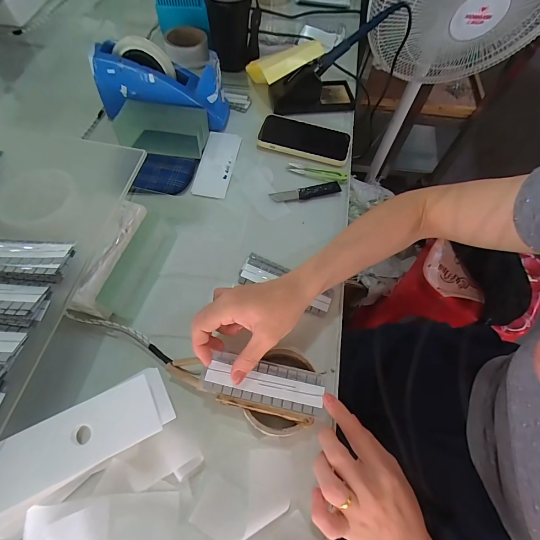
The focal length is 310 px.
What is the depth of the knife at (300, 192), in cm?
50.4
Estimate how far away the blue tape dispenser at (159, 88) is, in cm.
53.2
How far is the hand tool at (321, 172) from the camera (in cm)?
52.9
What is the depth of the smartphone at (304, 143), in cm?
55.0
